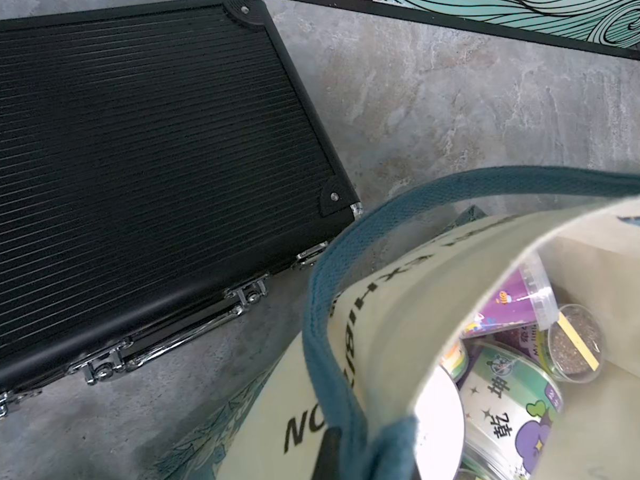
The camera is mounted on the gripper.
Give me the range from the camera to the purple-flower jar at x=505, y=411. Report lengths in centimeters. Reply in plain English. Relative to the camera, the purple-flower jar at x=505, y=411 sits at a depth of 22.9 cm.
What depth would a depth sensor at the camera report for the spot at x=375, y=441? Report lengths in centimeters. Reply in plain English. From the lens, the spot at x=375, y=441 is about 7.5 cm away.
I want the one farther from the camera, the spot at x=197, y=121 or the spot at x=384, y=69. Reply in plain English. Checking the spot at x=197, y=121 against the spot at x=384, y=69, the farther from the camera turns out to be the spot at x=384, y=69.
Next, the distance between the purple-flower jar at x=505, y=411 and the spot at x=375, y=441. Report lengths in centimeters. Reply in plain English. The distance of the purple-flower jar at x=505, y=411 from the spot at x=375, y=441 is about 20.4 cm.
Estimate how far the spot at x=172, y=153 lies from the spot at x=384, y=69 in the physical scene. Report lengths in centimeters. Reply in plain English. The spot at x=384, y=69 and the spot at x=172, y=153 sit about 26.2 cm from each other.
